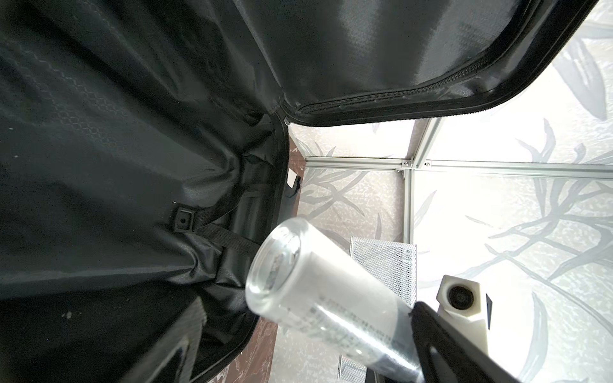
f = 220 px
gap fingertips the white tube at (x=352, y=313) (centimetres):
2.2
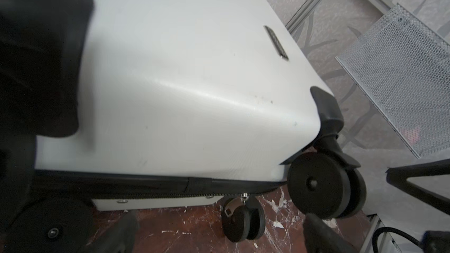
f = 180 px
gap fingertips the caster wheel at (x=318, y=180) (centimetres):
11.4
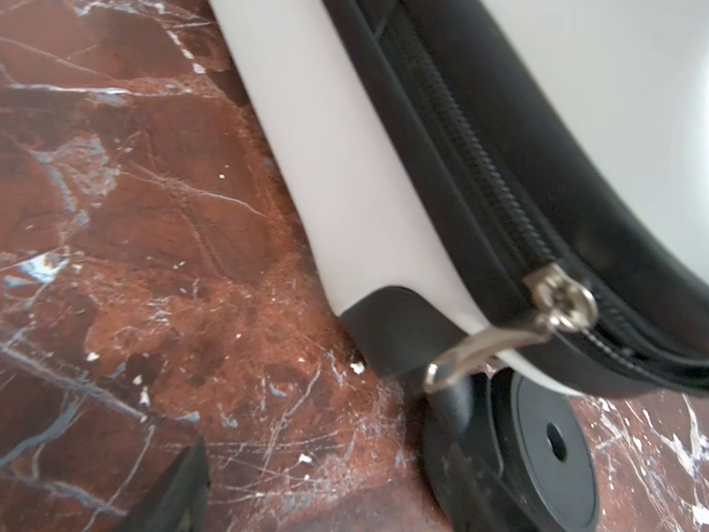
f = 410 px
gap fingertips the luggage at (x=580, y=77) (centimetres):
9.4
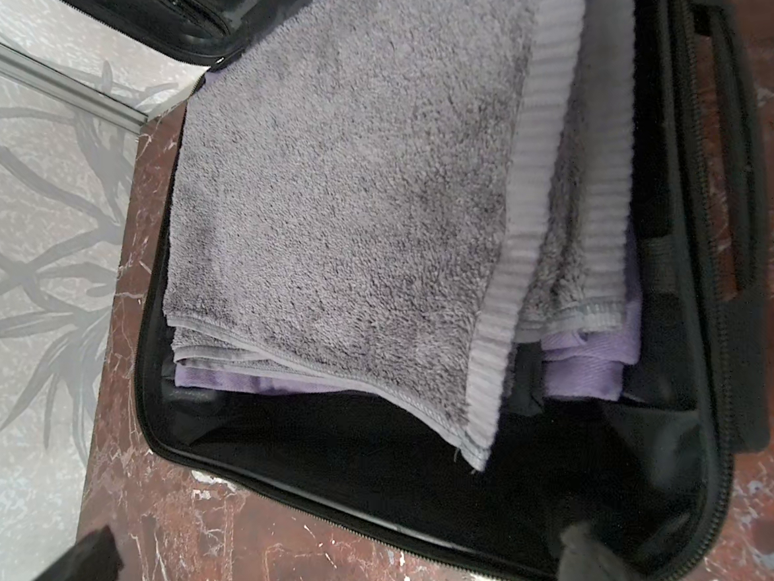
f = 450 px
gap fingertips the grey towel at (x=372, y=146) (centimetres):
18.9
